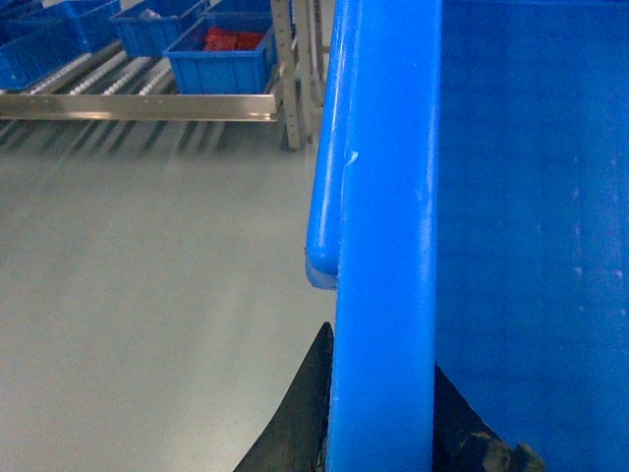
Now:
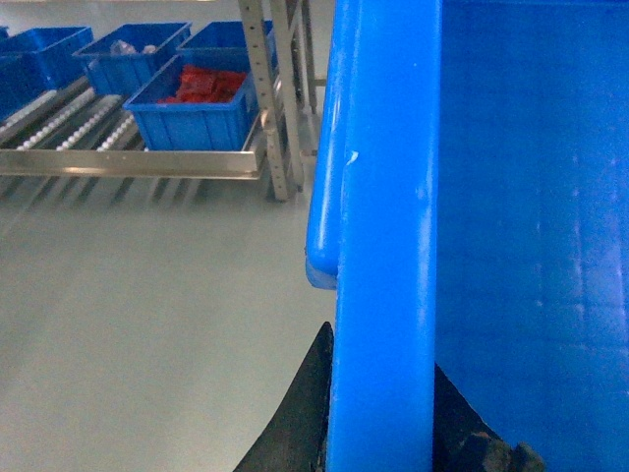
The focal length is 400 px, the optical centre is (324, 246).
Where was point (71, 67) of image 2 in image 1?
[104, 33]
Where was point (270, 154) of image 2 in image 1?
[286, 103]
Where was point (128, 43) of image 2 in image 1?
[155, 12]
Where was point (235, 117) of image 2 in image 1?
[258, 64]
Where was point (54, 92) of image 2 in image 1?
[89, 55]
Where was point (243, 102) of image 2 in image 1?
[264, 54]
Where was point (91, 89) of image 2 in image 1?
[124, 52]
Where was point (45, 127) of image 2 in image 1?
[85, 80]
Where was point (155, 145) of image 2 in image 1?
[188, 89]
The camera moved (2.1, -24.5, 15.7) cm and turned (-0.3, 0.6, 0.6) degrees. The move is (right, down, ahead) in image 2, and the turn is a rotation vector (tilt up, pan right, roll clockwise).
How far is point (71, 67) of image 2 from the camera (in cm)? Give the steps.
In image 1: (104, 33)
Lens distortion: small
With the camera's turn undone = (104, 33) rotated by (0.3, -0.6, -0.6) degrees = (96, 31)
Parallax in y = 31 − 67 = -36 px
Pixels from centre = 31 − 246 = -215 px
Depth = (focal length × move down − pixels from centre × move ahead) ÷ parallax = (400 × (-24.5) − (-215) × 15.7) ÷ (-36) = (-9800 − (-3375.5)) ÷ (-36) = -6424.5 ÷ (-36) = 178.5 cm
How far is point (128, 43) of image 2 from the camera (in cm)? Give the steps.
In image 1: (155, 12)
Lens distortion: small
With the camera's turn undone = (155, 12) rotated by (0.3, -0.6, -0.6) degrees = (147, 10)
Parallax in y = 10 − 43 = -33 px
Pixels from centre = 10 − 246 = -236 px
Depth = (focal length × move down − pixels from centre × move ahead) ÷ parallax = (400 × (-24.5) − (-236) × 15.7) ÷ (-33) = (-9800 − (-3705.2)) ÷ (-33) = -6094.8 ÷ (-33) = 184.7 cm
